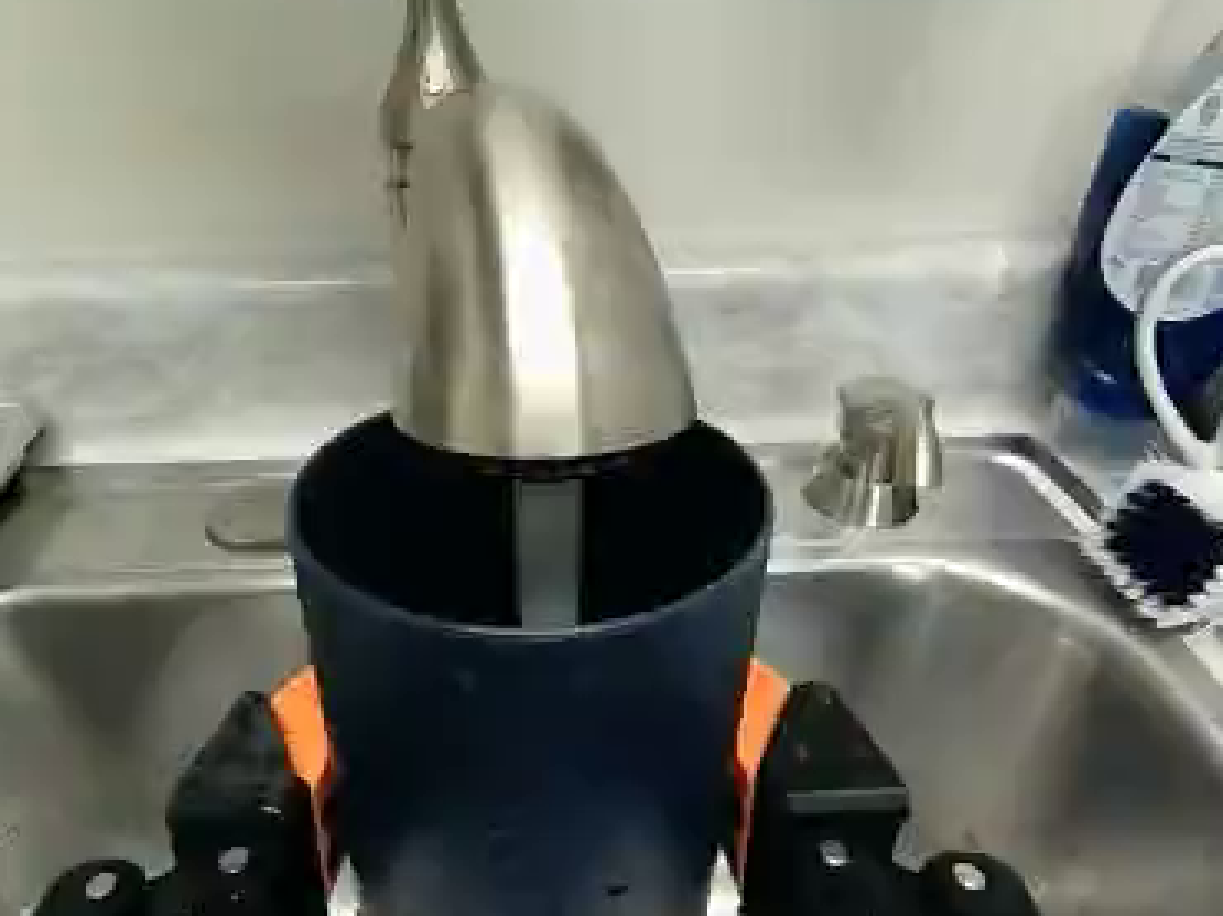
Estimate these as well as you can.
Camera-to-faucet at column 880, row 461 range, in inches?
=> 14.2 inches
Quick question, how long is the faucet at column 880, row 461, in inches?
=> 2.7 inches
